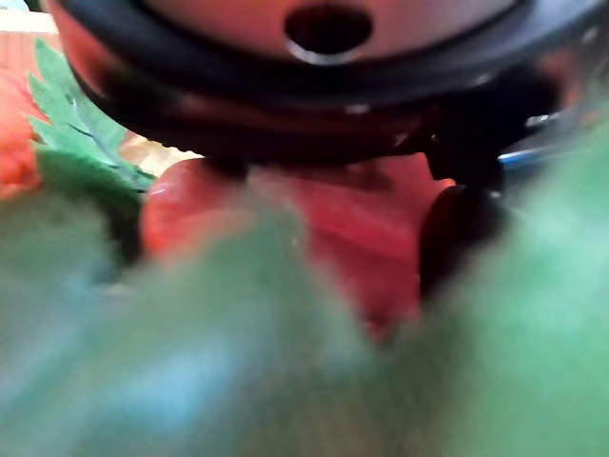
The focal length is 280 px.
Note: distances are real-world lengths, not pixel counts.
The estimated distance from pixel (466,85) to pixel (555,438) is 4.5 centimetres.
From the lens, pixel (480,329) is about 3.9 centimetres away.
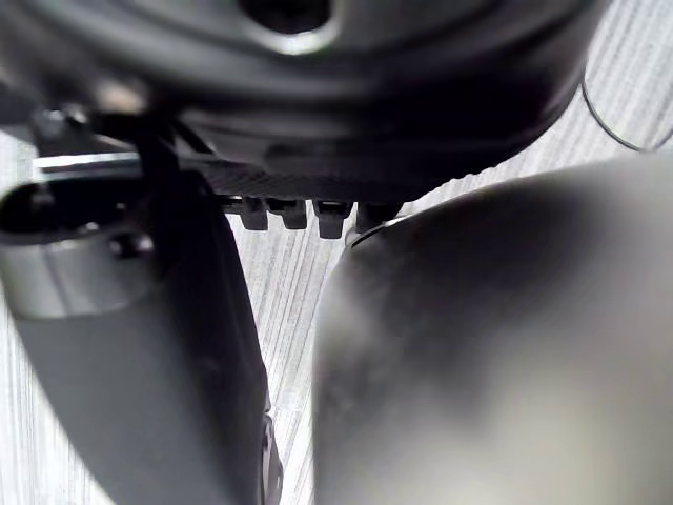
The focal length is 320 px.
The estimated distance from pixel (278,481) to pixel (391,168) is 9.7 centimetres.
From the lens, pixel (391,168) is about 6.7 centimetres away.
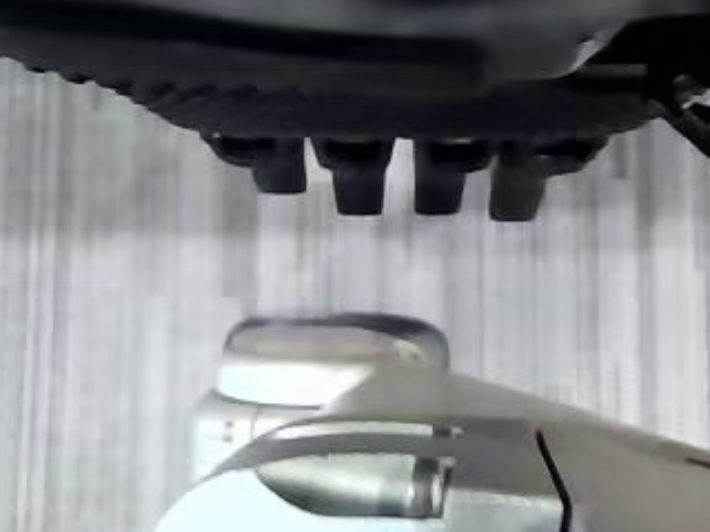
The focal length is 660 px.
The estimated distance from pixel (125,508) to pixel (382,324) is 29.6 centimetres.
From the lens, pixel (558,147) is about 9.5 centimetres away.
